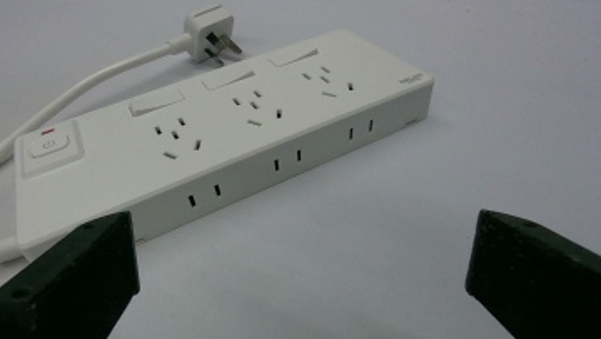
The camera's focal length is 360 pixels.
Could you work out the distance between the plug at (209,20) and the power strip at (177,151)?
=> It comes to 13.7 centimetres.
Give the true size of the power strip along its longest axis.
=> About 20.9 centimetres, I think.
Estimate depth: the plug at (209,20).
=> Estimated at 25.8 centimetres.
